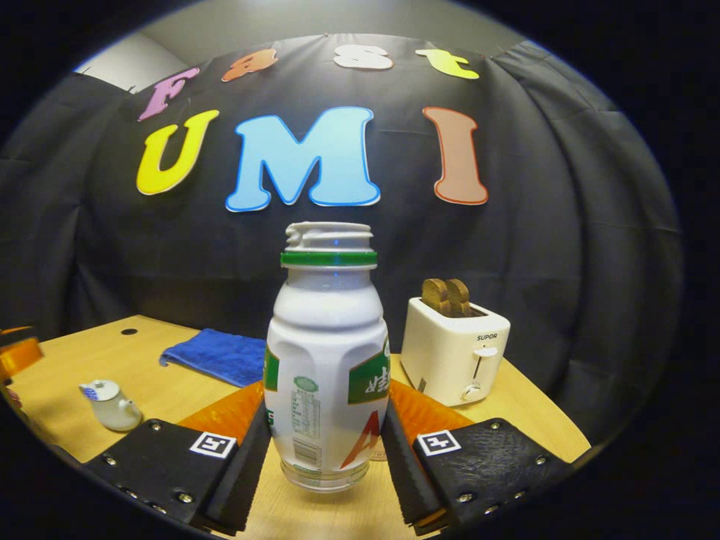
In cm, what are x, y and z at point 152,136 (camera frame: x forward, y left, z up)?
(45.8, 69.0, 55.3)

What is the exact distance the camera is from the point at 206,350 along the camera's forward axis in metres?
0.399

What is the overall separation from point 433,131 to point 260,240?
1.672 feet

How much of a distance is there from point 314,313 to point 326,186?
461mm

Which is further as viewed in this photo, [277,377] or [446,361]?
[446,361]

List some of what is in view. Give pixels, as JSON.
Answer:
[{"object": "water bottle", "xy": [326, 360]}]

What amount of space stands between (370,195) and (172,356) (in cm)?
57.4

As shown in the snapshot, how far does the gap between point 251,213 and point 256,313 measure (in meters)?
0.268

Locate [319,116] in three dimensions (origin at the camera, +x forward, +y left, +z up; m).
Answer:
(0.464, 0.082, 0.425)

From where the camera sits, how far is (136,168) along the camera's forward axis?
1.523 feet

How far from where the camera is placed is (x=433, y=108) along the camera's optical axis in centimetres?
46.6

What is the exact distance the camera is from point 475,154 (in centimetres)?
48.1

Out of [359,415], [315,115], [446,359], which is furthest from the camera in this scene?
[315,115]

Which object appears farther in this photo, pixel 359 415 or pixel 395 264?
pixel 395 264

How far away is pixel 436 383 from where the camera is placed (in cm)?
30.8

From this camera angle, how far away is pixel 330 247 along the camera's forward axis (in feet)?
0.267

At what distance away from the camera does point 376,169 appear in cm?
47.8

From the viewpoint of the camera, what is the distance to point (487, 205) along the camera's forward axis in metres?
0.496
